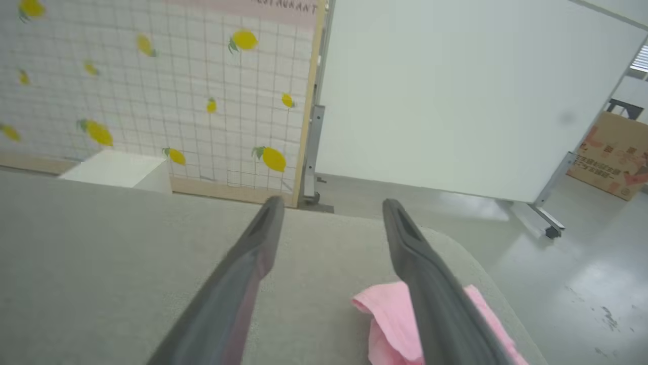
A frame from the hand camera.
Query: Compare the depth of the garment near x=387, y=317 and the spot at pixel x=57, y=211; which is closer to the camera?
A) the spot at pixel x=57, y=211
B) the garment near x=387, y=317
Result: B
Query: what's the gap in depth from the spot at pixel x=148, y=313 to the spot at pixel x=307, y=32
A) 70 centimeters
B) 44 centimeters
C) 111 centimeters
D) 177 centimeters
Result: B
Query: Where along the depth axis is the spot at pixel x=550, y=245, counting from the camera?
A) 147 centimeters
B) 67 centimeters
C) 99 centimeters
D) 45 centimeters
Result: C
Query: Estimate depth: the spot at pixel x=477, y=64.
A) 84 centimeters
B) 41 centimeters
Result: A
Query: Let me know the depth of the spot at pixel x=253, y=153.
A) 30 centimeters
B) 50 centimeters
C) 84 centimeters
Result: C
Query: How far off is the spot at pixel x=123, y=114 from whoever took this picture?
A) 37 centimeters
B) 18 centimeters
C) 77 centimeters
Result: C
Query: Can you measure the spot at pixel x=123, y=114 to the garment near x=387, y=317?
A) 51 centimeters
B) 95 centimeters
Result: B
